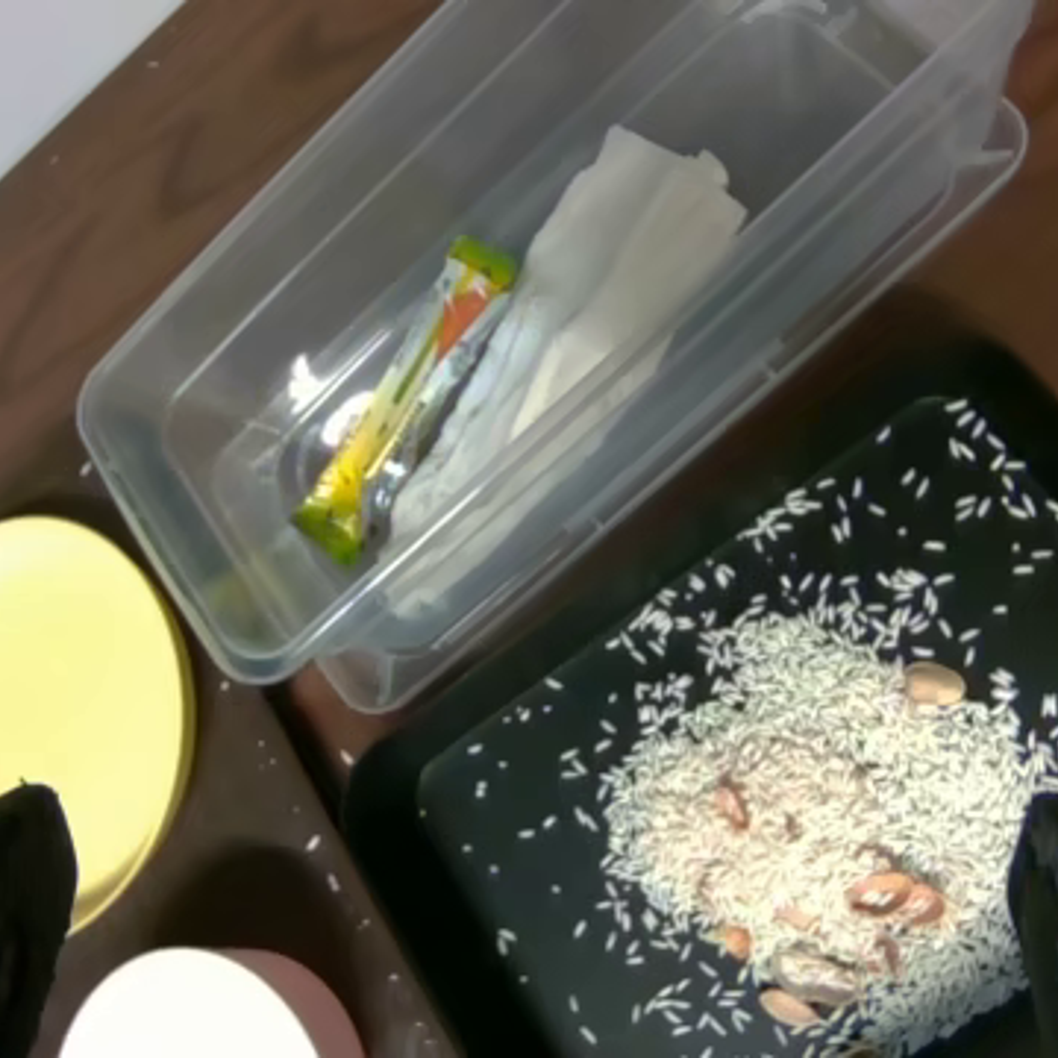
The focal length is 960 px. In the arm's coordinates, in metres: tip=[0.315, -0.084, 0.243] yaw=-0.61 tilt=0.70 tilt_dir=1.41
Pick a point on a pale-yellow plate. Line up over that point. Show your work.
Pale-yellow plate: at (30, 680)
Spot straight below the gripper: (783, 761)
Error right in the picture ≈ -0.332 m
Error up in the picture ≈ 0.029 m
Picture right, in the arm's axes = (cos(yaw), sin(yaw)) = (cos(-0.61), sin(-0.61)) = (0.820, -0.573)
Picture up, in the arm's axes = (-sin(yaw), cos(yaw)) = (0.573, 0.820)
Move = error right × picture right + error up × picture up = -0.332 × (0.820, -0.573) + 0.029 × (0.573, 0.820) = (-0.256, 0.214) m
New position = tip + move = (0.315, -0.084) + (-0.256, 0.214) = (0.059, 0.130) m
Length of the move = √((-0.256)² + 0.214²) = 0.334 m
Lined up before the move (within 0.02 m)? 0.334 ≥ 0.02, so no
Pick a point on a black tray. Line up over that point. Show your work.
Black tray: at (462, 877)
Spot straight below the gripper: (783, 761)
Error right in the picture ≈ -0.119 m
Error up in the picture ≈ -0.045 m
Picture right, in the arm's axes = (cos(yaw), sin(yaw)) = (cos(-0.61), sin(-0.61)) = (0.820, -0.573)
Picture up, in the arm's axes = (-sin(yaw), cos(yaw)) = (0.573, 0.820)
Move = error right × picture right + error up × picture up = -0.119 × (0.820, -0.573) + (-0.045) × (0.573, 0.820) = (-0.123, 0.031) m
New position = tip + move = (0.315, -0.084) + (-0.123, 0.031) = (0.192, -0.053) m
Length of the move = √((-0.123)² + 0.031²) = 0.127 m
Lined up before the move (within 0.02 m)? 0.127 ≥ 0.02, so no
